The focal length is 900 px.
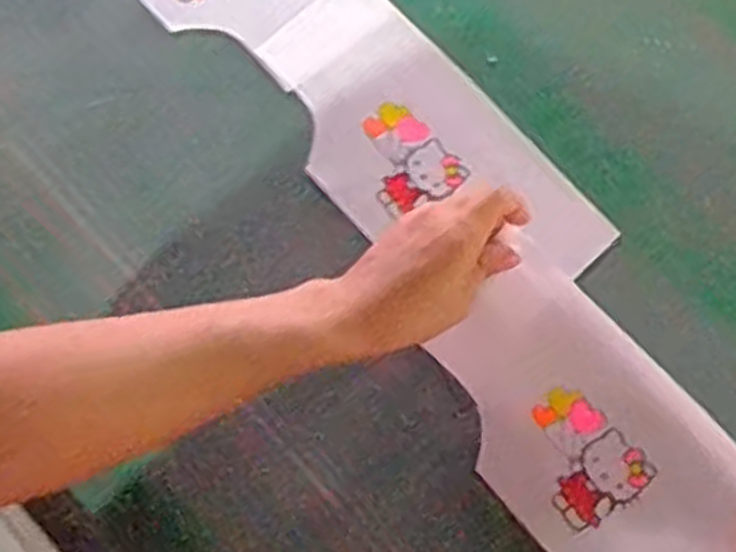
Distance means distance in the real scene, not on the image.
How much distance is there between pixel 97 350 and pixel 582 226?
0.335 m

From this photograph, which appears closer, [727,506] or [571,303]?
[727,506]

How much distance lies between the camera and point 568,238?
629 millimetres

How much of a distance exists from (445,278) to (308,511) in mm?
181

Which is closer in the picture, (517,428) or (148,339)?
(148,339)

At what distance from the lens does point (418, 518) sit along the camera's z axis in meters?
0.590

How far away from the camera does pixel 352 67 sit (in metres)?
0.681

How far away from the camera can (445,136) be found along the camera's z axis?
663 mm

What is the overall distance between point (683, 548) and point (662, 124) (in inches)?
19.01

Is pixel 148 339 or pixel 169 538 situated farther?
pixel 169 538

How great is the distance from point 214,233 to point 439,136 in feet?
0.584

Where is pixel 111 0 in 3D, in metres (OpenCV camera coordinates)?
(-0.199, -0.214, 0.713)

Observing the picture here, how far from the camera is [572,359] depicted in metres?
0.597

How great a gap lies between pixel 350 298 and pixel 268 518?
0.160m

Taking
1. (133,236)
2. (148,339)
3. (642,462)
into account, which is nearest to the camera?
(148,339)

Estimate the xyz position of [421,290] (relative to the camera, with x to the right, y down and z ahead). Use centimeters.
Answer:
(3.2, 0.8, 53.2)

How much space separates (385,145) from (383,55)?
0.073 m

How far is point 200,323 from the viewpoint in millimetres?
518

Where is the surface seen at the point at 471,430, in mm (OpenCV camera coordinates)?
(68, 101, 593)

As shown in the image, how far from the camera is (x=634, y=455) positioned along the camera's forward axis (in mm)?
569

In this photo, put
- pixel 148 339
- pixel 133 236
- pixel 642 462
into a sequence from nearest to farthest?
pixel 148 339, pixel 642 462, pixel 133 236

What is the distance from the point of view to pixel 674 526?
55.6 centimetres

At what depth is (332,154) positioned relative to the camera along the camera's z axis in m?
0.662
